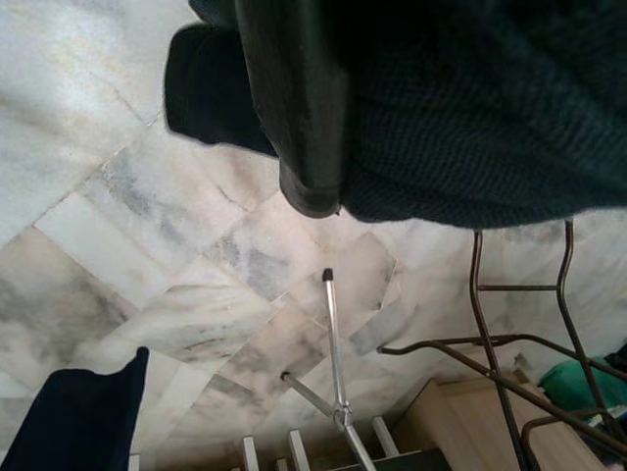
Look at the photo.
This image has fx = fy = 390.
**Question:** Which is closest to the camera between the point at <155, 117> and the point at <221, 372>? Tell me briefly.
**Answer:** The point at <155, 117> is closest.

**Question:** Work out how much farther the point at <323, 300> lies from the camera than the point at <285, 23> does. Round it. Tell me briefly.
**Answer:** The gap is 108 centimeters.

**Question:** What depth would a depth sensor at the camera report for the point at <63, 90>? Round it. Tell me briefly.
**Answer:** Depth: 63 centimeters.

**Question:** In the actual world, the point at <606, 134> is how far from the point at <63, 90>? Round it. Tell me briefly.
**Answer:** I'd say 76 centimeters.

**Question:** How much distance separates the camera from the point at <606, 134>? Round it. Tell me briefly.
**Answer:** Somewhere near 7 centimeters.

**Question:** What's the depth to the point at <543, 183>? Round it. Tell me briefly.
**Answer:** The camera is 7 centimeters from the point at <543, 183>.

